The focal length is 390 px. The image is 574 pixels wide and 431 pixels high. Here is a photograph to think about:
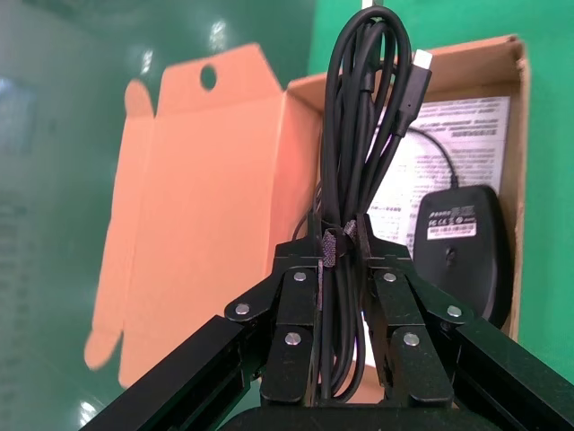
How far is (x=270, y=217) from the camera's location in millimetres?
305

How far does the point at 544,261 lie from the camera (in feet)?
0.773

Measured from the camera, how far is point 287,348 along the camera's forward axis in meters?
0.091

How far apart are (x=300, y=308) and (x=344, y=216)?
0.203ft

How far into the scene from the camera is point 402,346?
0.089 metres

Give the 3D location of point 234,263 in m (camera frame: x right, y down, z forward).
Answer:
(-0.042, 0.039, 0.320)

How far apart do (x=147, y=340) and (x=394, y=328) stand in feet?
1.066

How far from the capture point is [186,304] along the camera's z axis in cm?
34.6

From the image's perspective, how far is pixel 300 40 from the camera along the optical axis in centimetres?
38.0

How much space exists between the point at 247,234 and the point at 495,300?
0.609 feet

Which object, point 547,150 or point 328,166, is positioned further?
point 547,150

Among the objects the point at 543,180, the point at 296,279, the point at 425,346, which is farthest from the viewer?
the point at 543,180

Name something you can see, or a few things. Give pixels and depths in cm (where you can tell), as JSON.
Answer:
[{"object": "data cable", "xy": [366, 118]}, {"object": "mouse", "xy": [466, 243], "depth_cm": 21.4}]

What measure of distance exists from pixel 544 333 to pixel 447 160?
0.421 feet

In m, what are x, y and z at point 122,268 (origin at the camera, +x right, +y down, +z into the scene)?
(-0.163, 0.053, 0.400)

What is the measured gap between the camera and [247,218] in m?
0.318

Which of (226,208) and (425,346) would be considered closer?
(425,346)

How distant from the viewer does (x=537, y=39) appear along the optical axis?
25.1 centimetres
